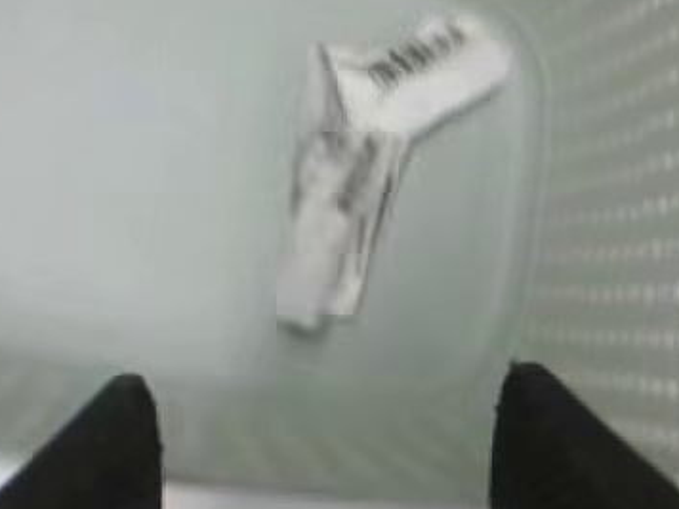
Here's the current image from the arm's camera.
Operator: Could you check if the basket at [645, 113] is closer to the camera than 6.2 in? Return a boolean.
Robot: false
Operator: Compute the depth of point [666, 264] in camera coordinates. Give it in inches. Just the number.
Robot: 7.9
Operator: Work out how far point [29, 422] is from the camera's viewpoint. Give it in inches. Just the number.
Robot: 8.1
Operator: distance camera point [433, 122]
Give it in inches. Just the number.
Robot: 9.7
Operator: please estimate depth for point [416, 237]
Give it in inches. Just the number.
Robot: 9.8
Operator: Camera distance of point [52, 96] in inches? Just the number.
Robot: 9.2
Operator: Estimate how far from the lens point [363, 447] is. Give it in inches. Just the number.
Robot: 9.1
